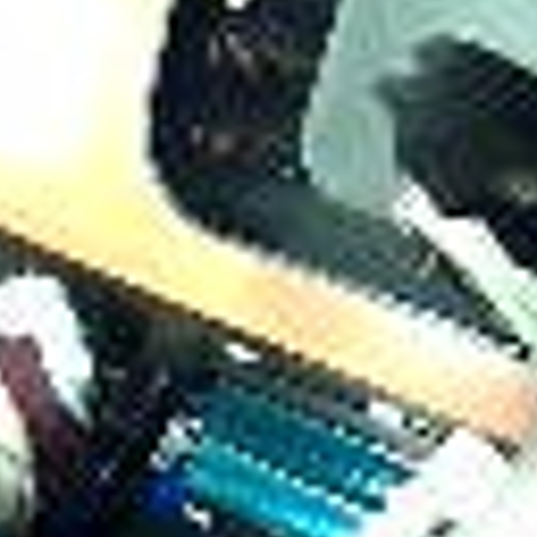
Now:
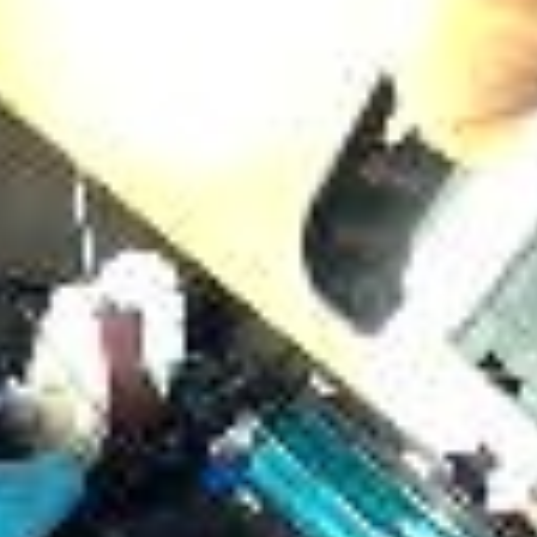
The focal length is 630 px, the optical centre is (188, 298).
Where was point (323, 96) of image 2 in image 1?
[148, 10]
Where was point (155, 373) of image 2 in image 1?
[68, 401]
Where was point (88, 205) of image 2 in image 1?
out of view
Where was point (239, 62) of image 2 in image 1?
[43, 7]
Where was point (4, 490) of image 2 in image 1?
out of view
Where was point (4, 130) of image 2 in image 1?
out of view
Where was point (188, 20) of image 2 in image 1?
out of view
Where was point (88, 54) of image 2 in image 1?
out of view
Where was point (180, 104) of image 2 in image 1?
out of view
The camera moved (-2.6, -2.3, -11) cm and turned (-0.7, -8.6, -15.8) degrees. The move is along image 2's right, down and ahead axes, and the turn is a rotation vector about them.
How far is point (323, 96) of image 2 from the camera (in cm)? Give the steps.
Match in image 1: (148, 10)
Lens distortion: too large to triangulate
Depth by eye: about 51.4 cm
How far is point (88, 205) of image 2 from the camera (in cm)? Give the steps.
Match in image 1: out of view, so can't triangulate
Depth by eye: about 205.5 cm
